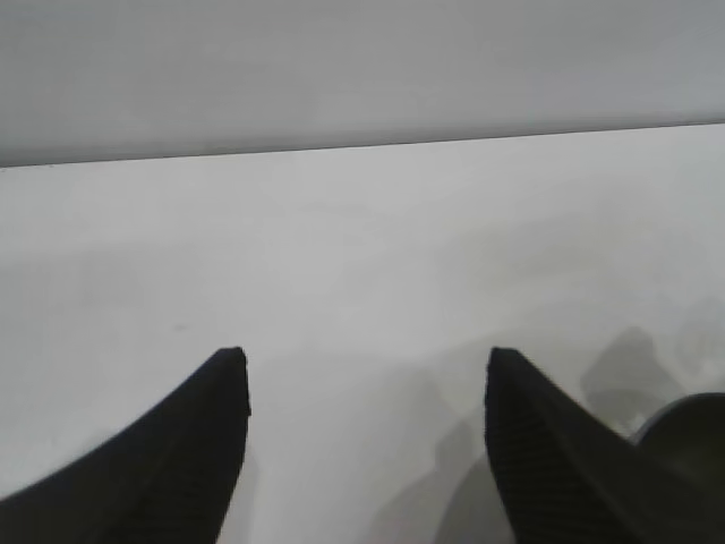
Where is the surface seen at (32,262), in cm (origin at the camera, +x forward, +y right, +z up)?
(26.0, -15.1, -0.2)

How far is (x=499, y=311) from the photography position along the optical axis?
36.4 cm

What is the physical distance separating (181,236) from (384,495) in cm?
16.3

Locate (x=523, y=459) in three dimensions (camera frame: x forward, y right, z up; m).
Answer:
(0.099, 0.026, -0.034)

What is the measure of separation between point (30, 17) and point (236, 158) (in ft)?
0.40

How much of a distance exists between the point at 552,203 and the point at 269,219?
0.23 metres

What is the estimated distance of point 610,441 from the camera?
84 mm

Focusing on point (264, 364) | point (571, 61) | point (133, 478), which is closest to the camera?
point (133, 478)

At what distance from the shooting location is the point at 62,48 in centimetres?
28.0

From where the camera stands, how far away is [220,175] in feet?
1.10

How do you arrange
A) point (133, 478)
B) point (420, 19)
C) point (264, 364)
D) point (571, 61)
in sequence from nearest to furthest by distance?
point (133, 478) < point (264, 364) < point (420, 19) < point (571, 61)

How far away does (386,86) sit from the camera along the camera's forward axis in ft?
1.27

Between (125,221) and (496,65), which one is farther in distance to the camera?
(496,65)

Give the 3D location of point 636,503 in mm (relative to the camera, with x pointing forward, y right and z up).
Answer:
(68, 31, -29)

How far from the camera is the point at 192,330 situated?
27.5 cm

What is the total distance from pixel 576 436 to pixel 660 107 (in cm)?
55.0

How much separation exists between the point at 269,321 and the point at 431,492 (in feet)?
0.38

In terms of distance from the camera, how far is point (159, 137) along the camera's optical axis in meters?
0.35

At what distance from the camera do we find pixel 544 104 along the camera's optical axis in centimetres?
47.5

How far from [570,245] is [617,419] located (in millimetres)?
129

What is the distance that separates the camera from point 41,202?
0.28m

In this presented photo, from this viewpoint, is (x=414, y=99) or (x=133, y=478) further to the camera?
(x=414, y=99)

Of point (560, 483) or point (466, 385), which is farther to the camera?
point (466, 385)
